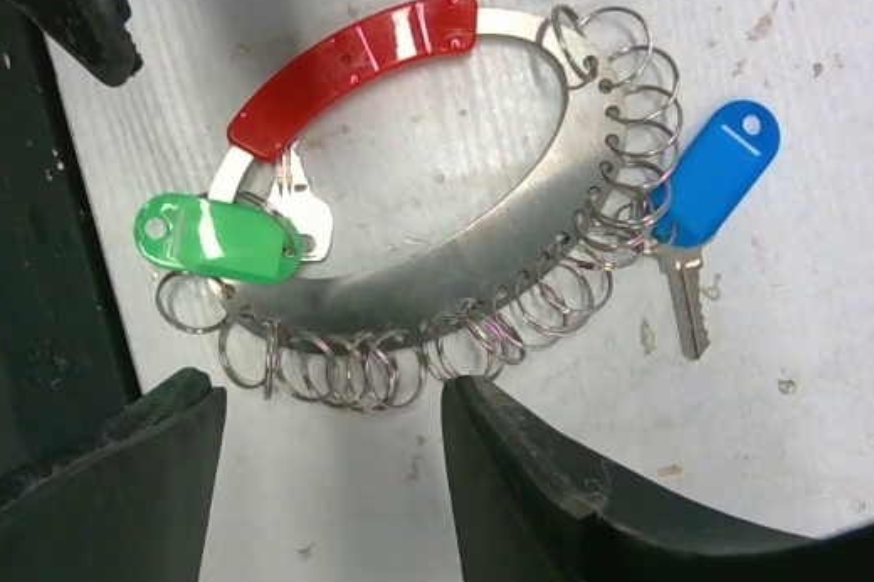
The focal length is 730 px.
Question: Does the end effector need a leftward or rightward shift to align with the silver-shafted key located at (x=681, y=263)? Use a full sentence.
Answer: From the hand's current position, the silver-shafted key located at (x=681, y=263) is to the right.

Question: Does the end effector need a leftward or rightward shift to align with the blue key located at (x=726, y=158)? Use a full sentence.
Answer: From the hand's current position, the blue key located at (x=726, y=158) is to the right.

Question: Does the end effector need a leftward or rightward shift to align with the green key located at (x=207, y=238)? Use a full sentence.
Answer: From the hand's current position, the green key located at (x=207, y=238) is to the left.

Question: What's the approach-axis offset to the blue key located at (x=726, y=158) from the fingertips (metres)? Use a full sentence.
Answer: Counting only the direction the gripper points, the blue key located at (x=726, y=158) is ahead of the jaw tips by 0.085 m.

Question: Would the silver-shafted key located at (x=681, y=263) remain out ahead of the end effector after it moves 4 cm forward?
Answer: Yes

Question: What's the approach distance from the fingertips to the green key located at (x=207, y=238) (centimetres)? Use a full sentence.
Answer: Moving straight along its axis, the tool tip reaches the level of the green key located at (x=207, y=238) after 6.7 cm.

